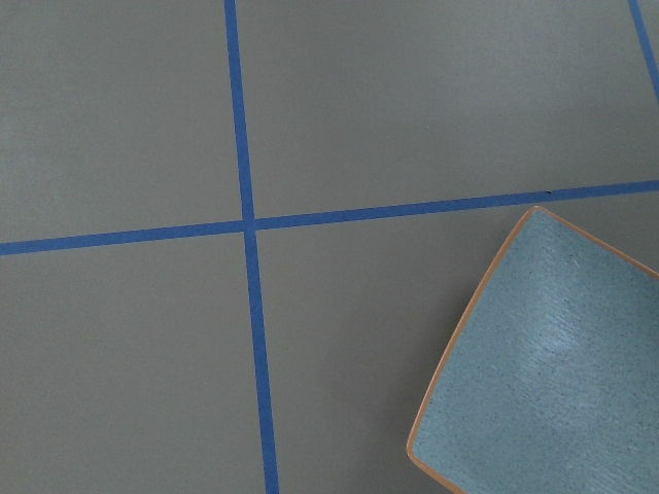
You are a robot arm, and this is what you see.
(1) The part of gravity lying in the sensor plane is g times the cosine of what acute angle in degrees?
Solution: 77°
